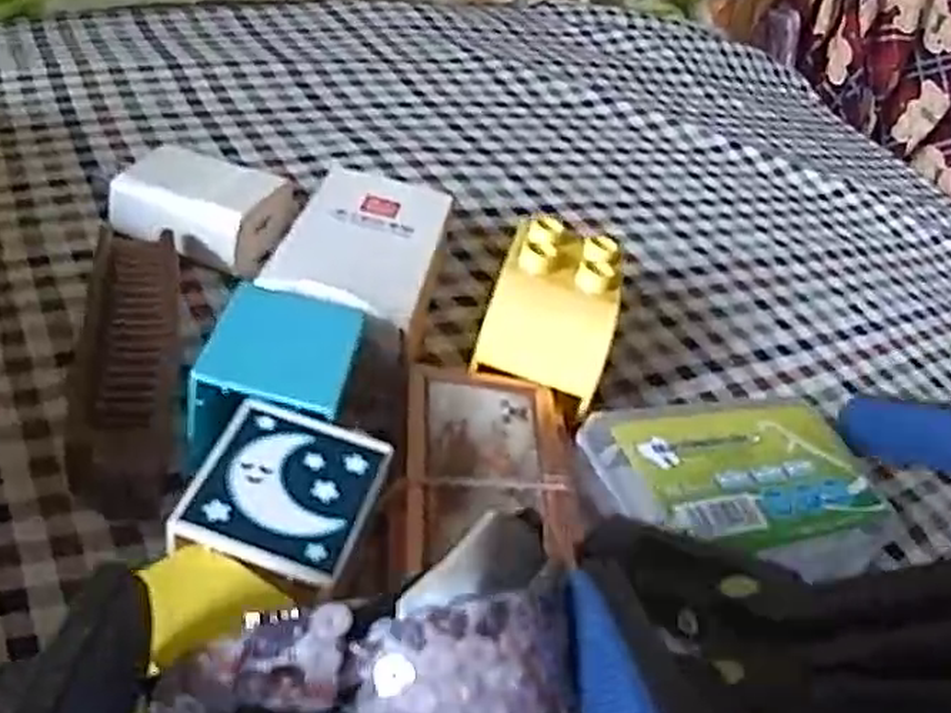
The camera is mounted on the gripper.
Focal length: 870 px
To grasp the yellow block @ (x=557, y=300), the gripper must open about 0.032 meters.
